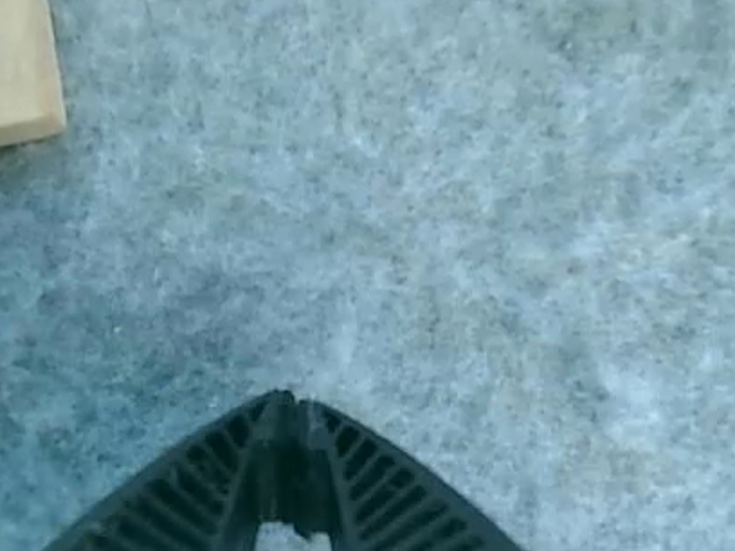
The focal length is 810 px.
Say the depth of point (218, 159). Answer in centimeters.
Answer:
14.2
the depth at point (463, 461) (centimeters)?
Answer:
13.8
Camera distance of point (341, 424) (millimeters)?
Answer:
117
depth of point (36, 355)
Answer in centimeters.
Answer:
13.6
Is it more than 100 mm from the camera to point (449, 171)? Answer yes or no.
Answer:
Yes
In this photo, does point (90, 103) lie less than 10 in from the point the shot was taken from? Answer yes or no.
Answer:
Yes
